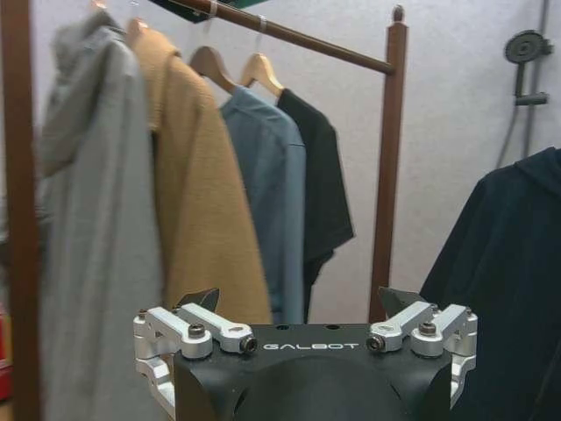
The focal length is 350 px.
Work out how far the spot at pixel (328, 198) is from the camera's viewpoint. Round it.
56 cm.
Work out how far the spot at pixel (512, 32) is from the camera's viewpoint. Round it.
136 cm.
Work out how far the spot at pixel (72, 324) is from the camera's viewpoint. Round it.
37 cm.
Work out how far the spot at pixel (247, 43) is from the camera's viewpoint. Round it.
214 cm.
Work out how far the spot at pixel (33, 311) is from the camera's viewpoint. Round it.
39 cm.
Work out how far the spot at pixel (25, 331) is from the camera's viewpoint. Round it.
39 cm.
